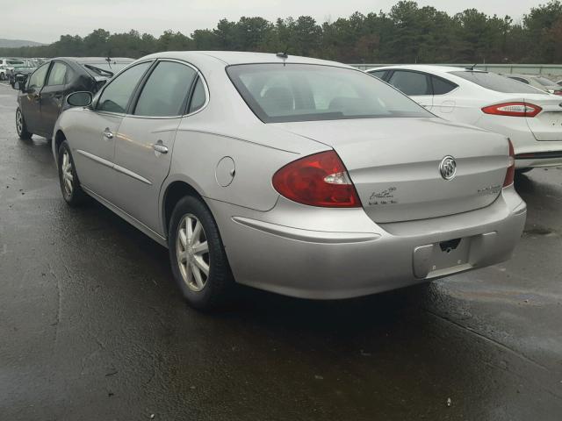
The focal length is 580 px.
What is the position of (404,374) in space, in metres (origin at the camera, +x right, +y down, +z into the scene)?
(0.62, 0.82, 2.88)

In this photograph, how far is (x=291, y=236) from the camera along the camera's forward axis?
2.78 meters

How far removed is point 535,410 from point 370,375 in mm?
753

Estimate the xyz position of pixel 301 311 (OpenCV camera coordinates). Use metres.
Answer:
(0.13, 0.63, 3.57)

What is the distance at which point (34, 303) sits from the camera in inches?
142

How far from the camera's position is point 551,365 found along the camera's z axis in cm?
297

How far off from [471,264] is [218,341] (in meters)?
1.45

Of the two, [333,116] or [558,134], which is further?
[558,134]

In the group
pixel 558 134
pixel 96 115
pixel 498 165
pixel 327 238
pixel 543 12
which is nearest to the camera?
pixel 327 238

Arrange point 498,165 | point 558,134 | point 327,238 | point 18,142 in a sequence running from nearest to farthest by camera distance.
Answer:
point 327,238, point 498,165, point 558,134, point 18,142

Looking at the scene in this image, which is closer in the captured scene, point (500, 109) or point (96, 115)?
point (96, 115)

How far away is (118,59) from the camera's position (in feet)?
33.9

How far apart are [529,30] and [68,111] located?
7971 centimetres

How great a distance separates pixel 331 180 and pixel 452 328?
1289 mm

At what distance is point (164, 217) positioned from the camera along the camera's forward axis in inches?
149

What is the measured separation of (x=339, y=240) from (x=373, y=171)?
40 cm

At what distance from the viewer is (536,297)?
3.87m

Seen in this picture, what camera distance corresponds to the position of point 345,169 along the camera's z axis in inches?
110

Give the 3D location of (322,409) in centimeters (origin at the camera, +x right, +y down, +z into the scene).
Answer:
(19, 89, 257)

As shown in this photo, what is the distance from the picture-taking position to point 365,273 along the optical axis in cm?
281

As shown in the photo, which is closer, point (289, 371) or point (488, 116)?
point (289, 371)

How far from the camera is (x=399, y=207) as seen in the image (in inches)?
115

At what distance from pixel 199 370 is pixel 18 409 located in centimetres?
82
